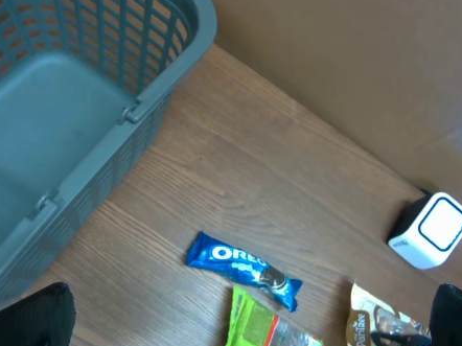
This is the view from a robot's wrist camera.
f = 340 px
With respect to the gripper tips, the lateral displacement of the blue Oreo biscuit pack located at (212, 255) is 5.6 centimeters to the left.
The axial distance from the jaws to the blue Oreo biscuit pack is 34.6 centimeters.
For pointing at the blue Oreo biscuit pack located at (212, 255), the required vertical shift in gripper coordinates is down.
